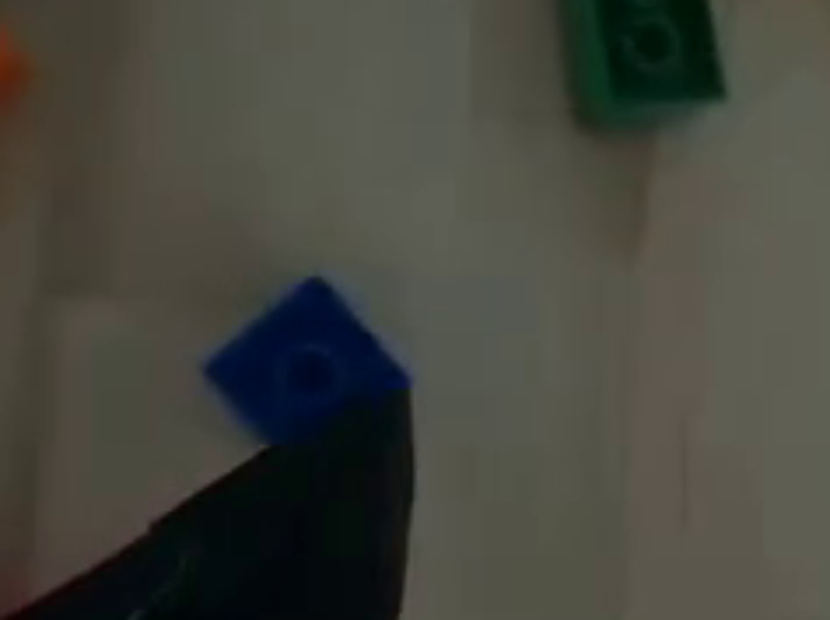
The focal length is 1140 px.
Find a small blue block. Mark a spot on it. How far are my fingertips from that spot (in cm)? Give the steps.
Where the fingertips would meet: pixel (660, 434), depth ≈ 10.9 cm
Small blue block: pixel (302, 355), depth ≈ 24.0 cm
Forward = object depth − fingertip depth = 24.0 − 10.9 = 13.1 cm
Right of the fingertips ≈ -6.3 cm
Down from the fingertips ≈ 0.6 cm
Distance = √(forward² + right² + down²) = √(13.1² + (-6.3)² + 0.6²) = 14.5 cm
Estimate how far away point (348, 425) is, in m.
0.10
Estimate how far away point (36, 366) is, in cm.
24.8
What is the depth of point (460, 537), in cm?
26.7
